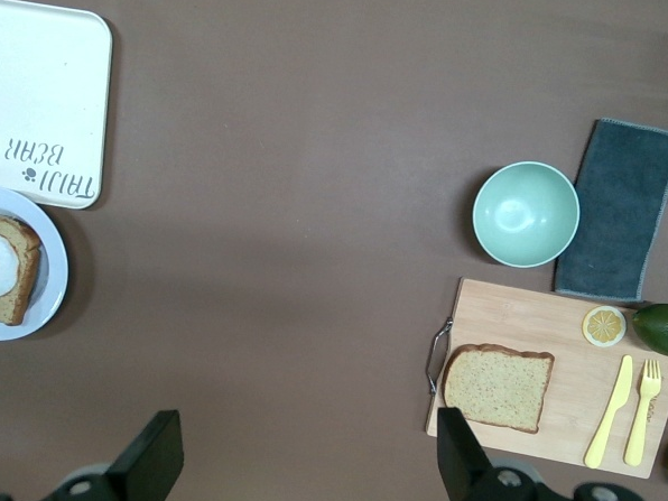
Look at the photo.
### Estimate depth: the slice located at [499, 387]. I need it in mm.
606 mm

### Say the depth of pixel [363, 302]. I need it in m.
0.613 m

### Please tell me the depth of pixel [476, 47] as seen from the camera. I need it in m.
0.566 m

